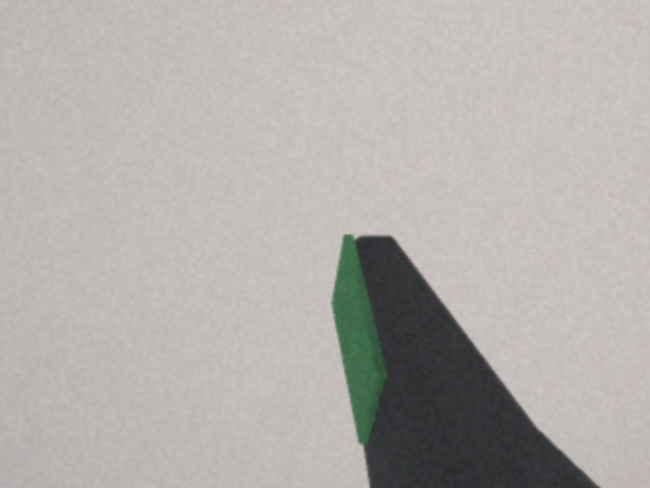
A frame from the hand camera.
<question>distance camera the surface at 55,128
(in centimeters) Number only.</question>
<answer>48.9</answer>
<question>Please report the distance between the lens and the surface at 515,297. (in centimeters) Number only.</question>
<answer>62.6</answer>
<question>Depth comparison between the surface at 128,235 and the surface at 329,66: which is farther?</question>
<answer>surface at 128,235</answer>
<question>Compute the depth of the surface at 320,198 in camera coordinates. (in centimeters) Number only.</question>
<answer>54.5</answer>
